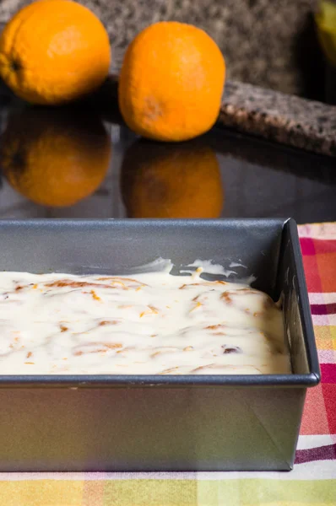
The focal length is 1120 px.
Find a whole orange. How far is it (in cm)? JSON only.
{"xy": [171, 82], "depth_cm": 76.3}
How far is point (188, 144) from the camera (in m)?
0.828
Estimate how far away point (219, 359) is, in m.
0.534
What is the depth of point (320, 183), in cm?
77.0
